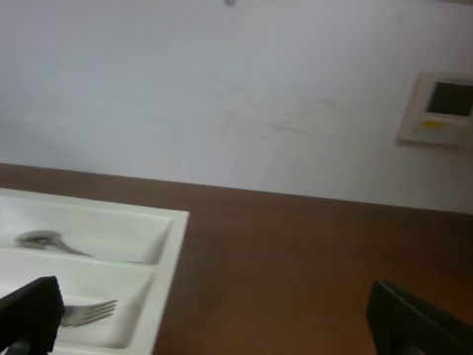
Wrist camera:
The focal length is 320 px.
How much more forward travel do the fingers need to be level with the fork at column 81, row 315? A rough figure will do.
6 inches
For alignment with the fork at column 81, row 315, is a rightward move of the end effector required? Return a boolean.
false
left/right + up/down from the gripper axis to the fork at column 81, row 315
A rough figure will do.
left: 5 inches, then down: 8 inches
